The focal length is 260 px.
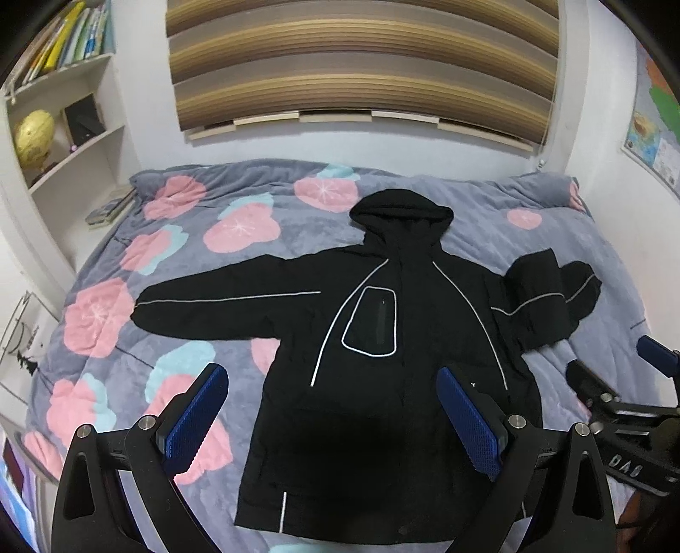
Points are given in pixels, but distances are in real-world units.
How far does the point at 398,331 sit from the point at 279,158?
30.29 inches

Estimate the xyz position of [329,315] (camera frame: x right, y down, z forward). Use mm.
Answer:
(-11, 51, 543)

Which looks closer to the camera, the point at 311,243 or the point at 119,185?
the point at 311,243

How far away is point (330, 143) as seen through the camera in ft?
2.818

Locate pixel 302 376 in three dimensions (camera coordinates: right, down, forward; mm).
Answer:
(-58, 154, 455)

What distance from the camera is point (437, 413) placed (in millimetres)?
402

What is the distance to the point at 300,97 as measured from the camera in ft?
2.234

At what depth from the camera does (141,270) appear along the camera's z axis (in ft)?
2.093

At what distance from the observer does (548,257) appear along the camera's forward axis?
0.475 meters

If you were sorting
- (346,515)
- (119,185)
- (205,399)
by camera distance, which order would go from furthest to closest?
1. (119,185)
2. (346,515)
3. (205,399)

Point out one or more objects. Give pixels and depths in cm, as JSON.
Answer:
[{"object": "black jacket", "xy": [382, 340], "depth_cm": 50.4}, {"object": "bed", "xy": [248, 228], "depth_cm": 73.5}]

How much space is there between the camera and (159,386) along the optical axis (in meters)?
0.429

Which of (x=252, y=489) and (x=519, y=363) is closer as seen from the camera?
(x=252, y=489)

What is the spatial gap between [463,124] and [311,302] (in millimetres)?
819

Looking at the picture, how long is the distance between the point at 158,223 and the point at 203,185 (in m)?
0.228

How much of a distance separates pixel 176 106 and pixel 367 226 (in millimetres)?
827

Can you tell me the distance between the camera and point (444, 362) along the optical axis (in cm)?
46.8

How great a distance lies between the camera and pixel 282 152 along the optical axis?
2.913ft
